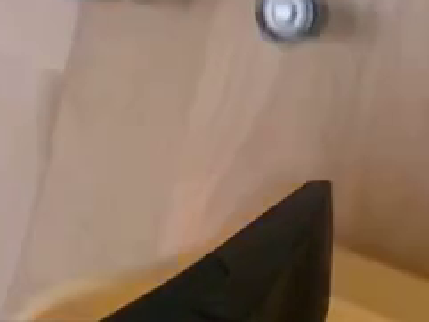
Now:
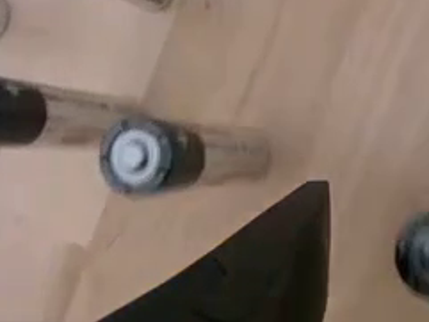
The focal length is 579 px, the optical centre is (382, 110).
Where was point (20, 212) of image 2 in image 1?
[7, 48]
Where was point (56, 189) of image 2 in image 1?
[32, 28]
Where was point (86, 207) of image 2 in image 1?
[57, 39]
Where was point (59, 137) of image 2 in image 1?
out of view
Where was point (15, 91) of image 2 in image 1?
out of view
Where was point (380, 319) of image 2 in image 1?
[288, 105]
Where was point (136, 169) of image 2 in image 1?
out of view
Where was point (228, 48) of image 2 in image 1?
out of view
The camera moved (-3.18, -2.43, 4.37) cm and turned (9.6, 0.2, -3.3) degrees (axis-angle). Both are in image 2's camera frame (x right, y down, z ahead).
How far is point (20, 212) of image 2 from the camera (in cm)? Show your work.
Same point in image 1: (7, 48)
Lens distortion: too large to triangulate
Depth by eye ≈ 16.2 cm
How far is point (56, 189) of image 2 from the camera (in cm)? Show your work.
Same point in image 1: (32, 28)
Lens distortion: small
Without the rotation = (32, 28) rotated by (-9.6, -0.2, 3.3) degrees = (36, 106)
Shift in y = 106 − 189 = -83 px
Pixels from centre = 106 − 110 = -4 px
Depth = (focal length × move down − pixels from centre × move ahead) / shift = (579 × (-2.43) − (-4) × 4.37) / (-83) = (-1406.97 − (-17.48)) / (-83) = -1389.49 / (-83) = 16.7 cm
